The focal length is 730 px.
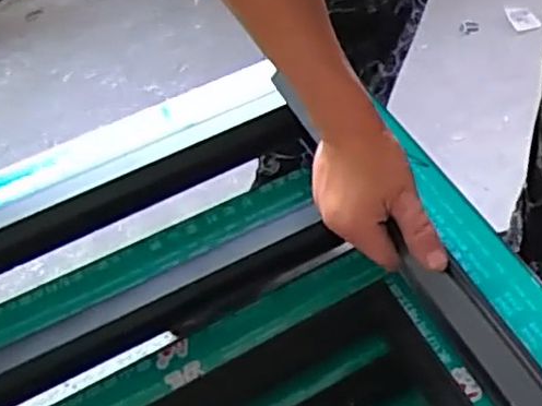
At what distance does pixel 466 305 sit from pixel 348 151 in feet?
0.44

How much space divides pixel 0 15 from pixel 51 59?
0.674ft

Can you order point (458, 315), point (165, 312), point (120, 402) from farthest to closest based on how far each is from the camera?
point (165, 312) → point (120, 402) → point (458, 315)

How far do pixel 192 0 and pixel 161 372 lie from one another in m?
0.95

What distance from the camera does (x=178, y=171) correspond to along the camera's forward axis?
34.04 inches

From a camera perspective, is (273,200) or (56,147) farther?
(56,147)

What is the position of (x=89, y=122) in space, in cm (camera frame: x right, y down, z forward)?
(-31.1, -14.0, 126.2)

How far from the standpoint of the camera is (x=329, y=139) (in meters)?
0.53

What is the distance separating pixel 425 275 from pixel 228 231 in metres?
0.22

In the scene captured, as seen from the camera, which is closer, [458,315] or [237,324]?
[458,315]

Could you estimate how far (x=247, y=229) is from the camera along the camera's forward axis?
2.243 feet

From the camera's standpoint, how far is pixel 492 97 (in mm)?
1213

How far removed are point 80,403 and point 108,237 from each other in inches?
18.65

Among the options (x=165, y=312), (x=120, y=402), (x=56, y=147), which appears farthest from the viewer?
(x=56, y=147)

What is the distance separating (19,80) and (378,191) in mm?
997

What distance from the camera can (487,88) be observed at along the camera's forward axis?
1.23 m

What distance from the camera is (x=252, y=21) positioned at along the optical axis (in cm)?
48.9

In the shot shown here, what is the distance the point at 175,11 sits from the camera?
1.46m

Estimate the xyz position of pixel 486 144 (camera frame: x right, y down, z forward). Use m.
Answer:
(0.353, -0.096, 1.165)

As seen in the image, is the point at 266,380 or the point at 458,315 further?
the point at 266,380

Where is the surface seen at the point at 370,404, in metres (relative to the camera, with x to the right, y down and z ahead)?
(0.103, 0.203, 0.762)

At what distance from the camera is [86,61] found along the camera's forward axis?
4.478ft

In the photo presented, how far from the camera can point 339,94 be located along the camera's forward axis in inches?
19.94
